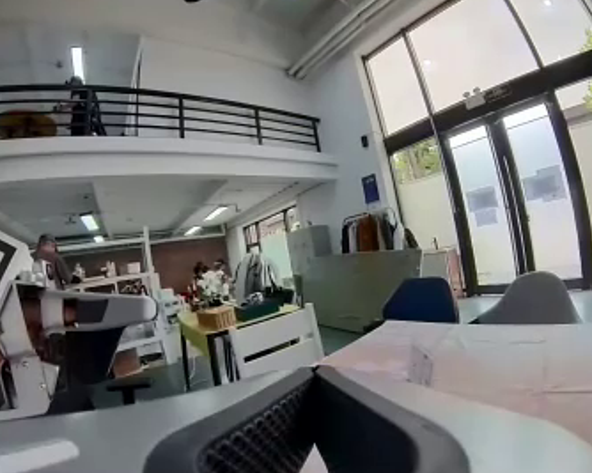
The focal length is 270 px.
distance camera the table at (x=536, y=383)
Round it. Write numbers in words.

Thirty-six centimetres.

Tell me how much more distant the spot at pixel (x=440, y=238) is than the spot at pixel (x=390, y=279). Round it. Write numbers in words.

Sixty-eight centimetres.

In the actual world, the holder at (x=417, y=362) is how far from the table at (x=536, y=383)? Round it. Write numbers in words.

Twenty-six centimetres.

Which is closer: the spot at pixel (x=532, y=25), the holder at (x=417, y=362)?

The holder at (x=417, y=362).

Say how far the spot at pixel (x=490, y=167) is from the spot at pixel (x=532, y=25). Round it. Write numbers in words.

Two hundred six centimetres.

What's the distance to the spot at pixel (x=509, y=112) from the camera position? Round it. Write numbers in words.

Two hundred sixty-nine centimetres.

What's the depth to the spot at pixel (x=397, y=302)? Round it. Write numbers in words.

One hundred forty centimetres.

